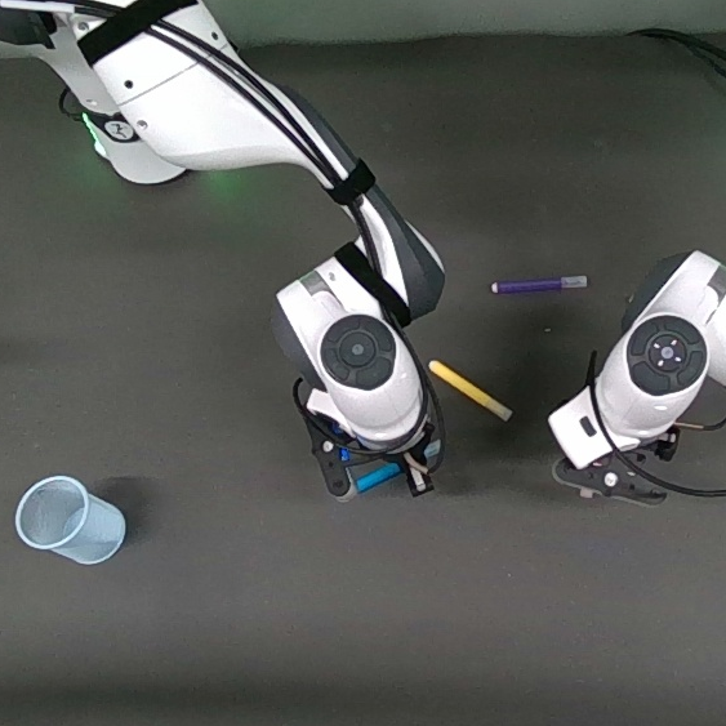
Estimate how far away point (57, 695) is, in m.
1.007
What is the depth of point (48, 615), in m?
1.041
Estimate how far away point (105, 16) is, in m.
0.637
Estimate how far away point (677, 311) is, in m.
0.723
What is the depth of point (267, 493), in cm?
109.1
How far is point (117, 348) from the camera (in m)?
1.173
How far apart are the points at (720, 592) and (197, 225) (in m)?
0.890
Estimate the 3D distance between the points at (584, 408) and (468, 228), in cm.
46.4
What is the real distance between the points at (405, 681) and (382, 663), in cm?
3.6
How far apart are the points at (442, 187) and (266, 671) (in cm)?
71.1
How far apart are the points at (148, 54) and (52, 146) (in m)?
0.775
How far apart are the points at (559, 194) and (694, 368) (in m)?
0.588
